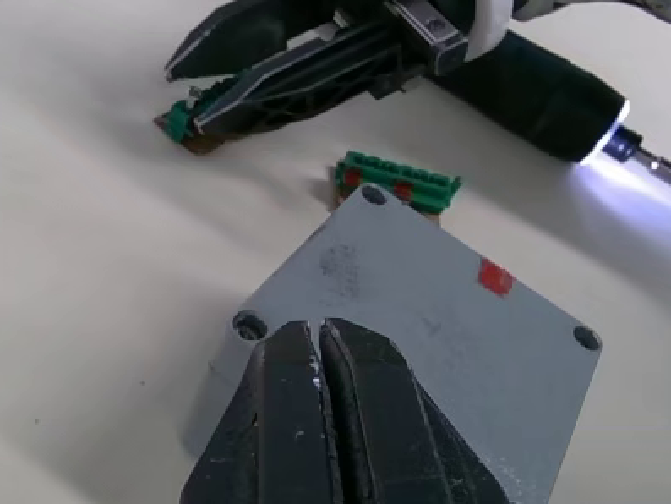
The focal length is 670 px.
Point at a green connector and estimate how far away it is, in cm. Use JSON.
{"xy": [426, 190], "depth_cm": 26.1}
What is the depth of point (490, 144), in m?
0.333
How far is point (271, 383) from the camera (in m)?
0.074
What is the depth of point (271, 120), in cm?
24.9
